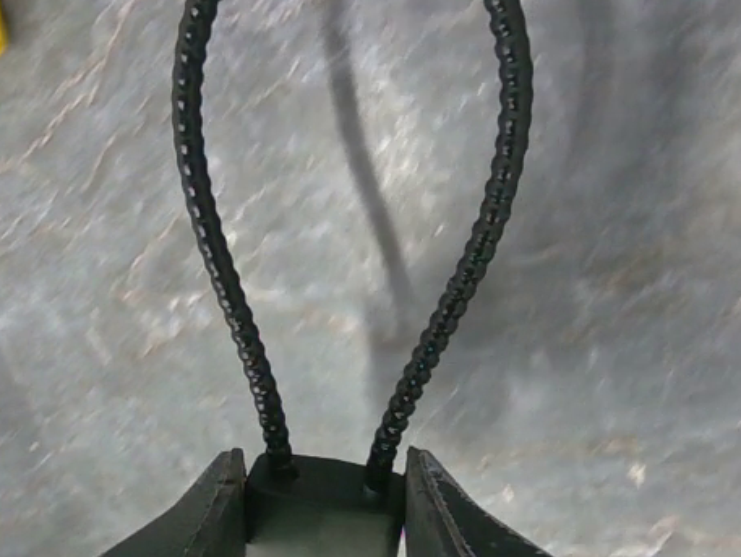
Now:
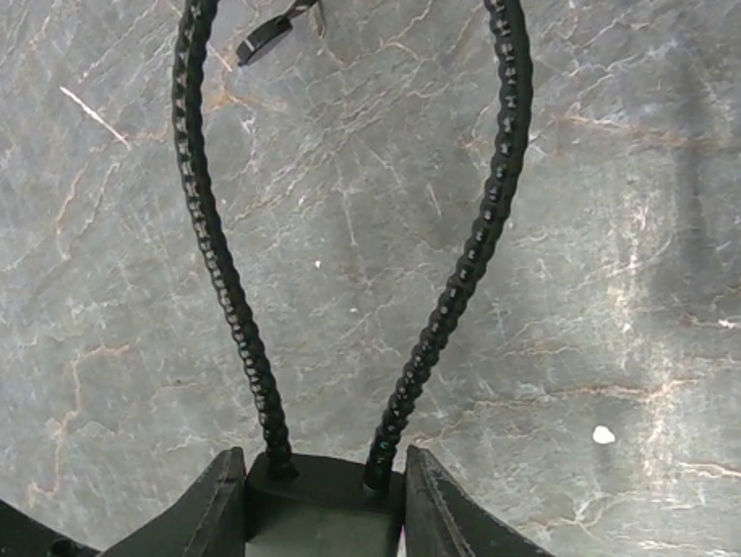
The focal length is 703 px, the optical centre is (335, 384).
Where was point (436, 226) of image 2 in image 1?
[108, 374]
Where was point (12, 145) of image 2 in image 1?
out of view
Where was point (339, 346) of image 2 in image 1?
[27, 480]
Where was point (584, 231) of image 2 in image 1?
hidden
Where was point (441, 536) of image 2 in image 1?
on the gripper
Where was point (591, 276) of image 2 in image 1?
hidden
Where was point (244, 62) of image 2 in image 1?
out of view
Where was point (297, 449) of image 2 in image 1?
out of view
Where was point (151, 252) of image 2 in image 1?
out of view
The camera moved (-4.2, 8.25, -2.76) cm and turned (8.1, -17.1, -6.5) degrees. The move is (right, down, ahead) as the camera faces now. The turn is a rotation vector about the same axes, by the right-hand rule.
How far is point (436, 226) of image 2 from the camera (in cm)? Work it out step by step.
Match in image 1: (108, 374)
Lens distortion: small
Without the rotation = (108, 374) rotated by (-8.1, 17.1, 6.5) degrees = (321, 459)
Shift in y = 459 - 226 = 233 px
Pixels from centre = 459 - 384 = 75 px
Depth = (focal length * move down - pixels from centre * move ahead) / shift = (703 * 8.25 - 75 * (-2.76)) / 233 = (5799.75 - (-207)) / 233 = 6006.75 / 233 = 25.8 cm
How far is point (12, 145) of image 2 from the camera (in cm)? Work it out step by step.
Match in image 1: out of view, so can't triangulate
Estimated depth ≈ 44.4 cm
